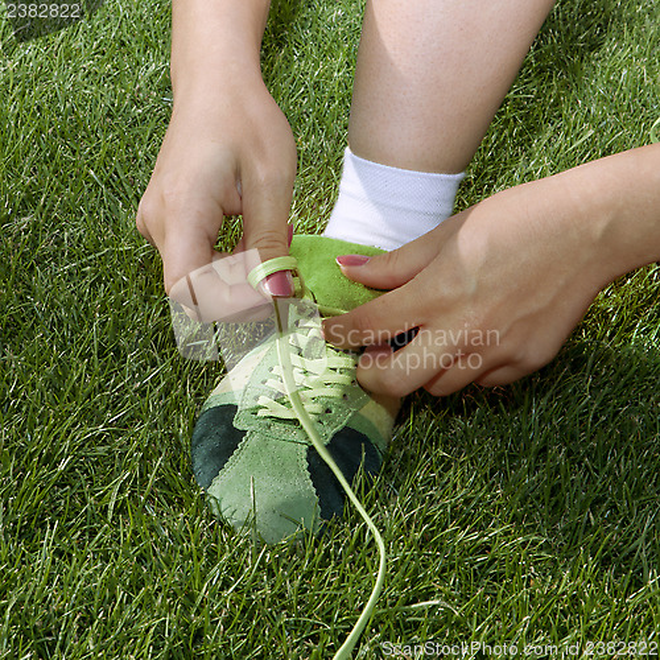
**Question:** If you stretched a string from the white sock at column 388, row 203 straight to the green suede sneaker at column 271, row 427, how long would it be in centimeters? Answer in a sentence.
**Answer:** The straight-line distance between the white sock at column 388, row 203 and the green suede sneaker at column 271, row 427 is 15.1 cm.

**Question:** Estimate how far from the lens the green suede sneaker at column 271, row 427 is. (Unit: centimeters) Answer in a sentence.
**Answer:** The camera is separated from the green suede sneaker at column 271, row 427 by 60.2 cm.

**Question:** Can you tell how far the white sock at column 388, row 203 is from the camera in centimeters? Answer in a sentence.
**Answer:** Measured from the camera, the white sock at column 388, row 203 is 66.6 cm away.

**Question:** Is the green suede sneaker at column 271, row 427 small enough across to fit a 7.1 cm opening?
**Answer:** No.

